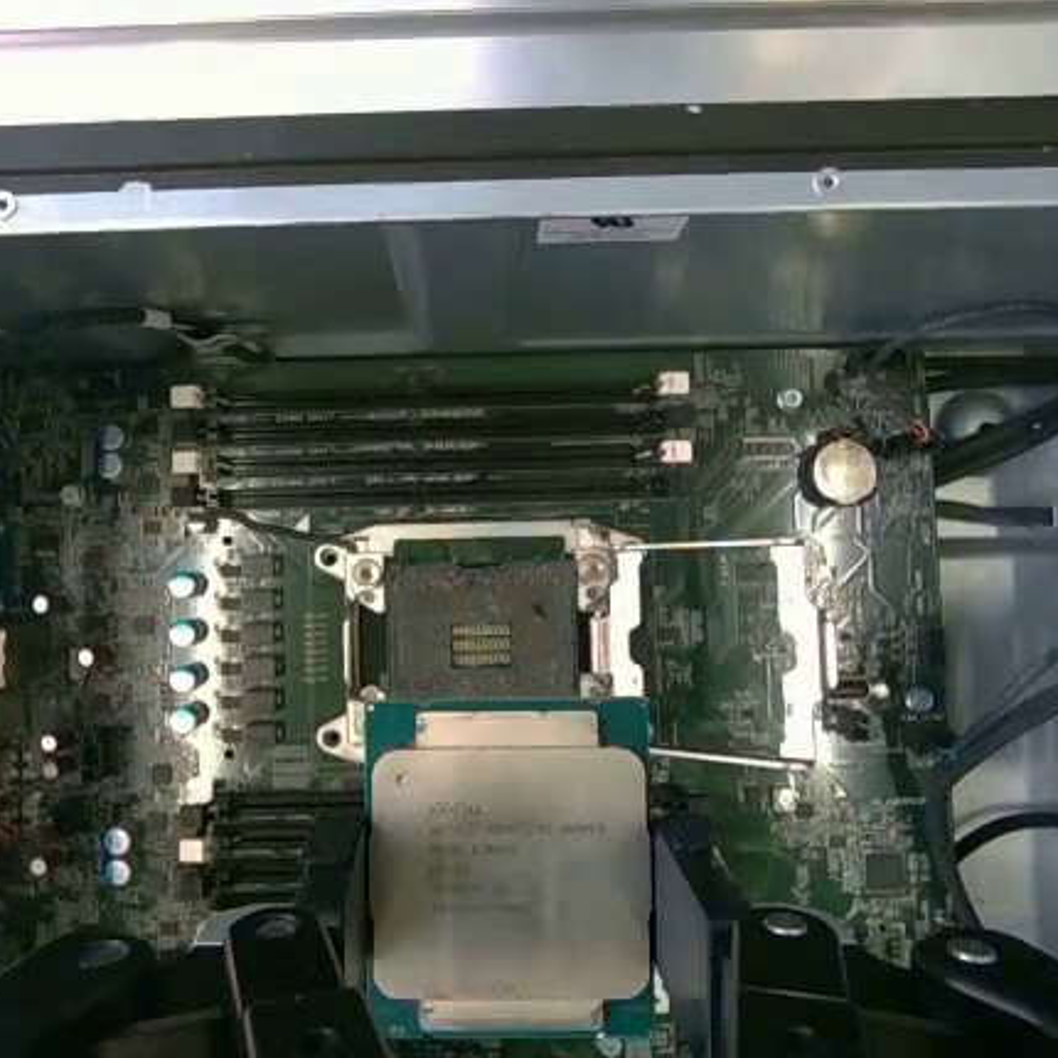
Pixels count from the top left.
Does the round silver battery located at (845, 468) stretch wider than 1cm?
yes

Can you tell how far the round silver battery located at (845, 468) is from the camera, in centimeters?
The distance from the camera to the round silver battery located at (845, 468) is 30.0cm.

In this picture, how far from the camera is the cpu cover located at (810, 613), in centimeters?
The distance between the lens and the cpu cover located at (810, 613) is 30.3cm.

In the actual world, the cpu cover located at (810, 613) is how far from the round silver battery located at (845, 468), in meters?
Measured point to point, the cpu cover located at (810, 613) and the round silver battery located at (845, 468) are 0.046m apart.

